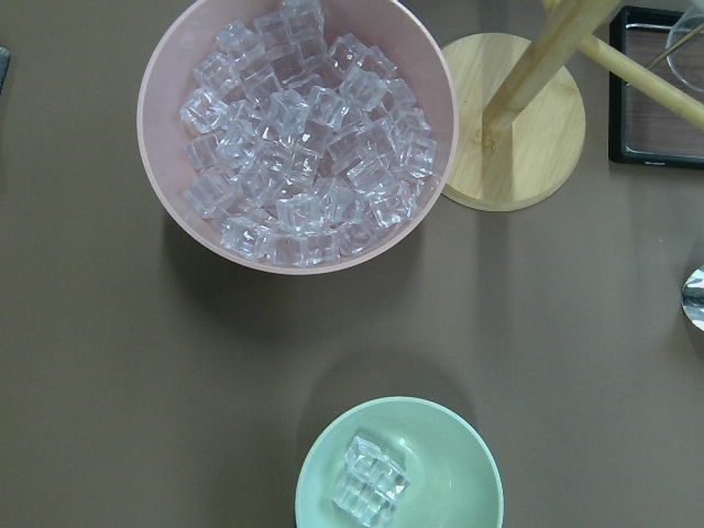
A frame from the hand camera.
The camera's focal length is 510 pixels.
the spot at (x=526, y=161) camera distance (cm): 41.2
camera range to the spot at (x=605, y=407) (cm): 40.2
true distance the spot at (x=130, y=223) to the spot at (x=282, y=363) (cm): 16.2
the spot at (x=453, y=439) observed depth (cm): 36.1
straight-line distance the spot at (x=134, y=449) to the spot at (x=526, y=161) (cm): 37.6
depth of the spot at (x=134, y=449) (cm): 37.8
